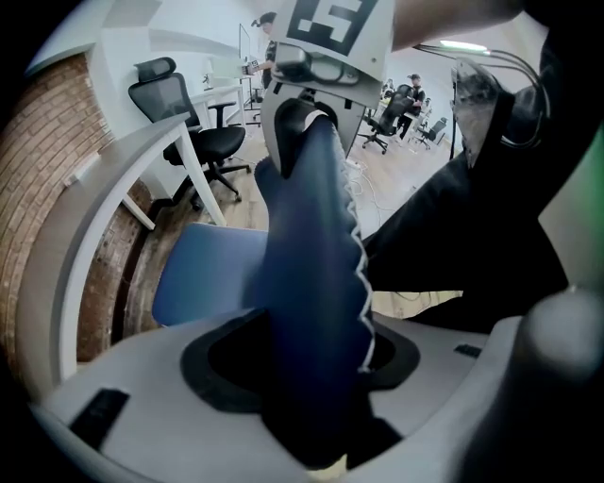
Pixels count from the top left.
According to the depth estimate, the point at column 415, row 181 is 171.2 cm from the camera.
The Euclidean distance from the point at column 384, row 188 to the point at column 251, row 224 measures 147.5 cm.
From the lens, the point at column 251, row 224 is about 100.9 cm away.
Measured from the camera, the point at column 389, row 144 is 231.0 cm away.
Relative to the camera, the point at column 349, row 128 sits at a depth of 11.2 cm.
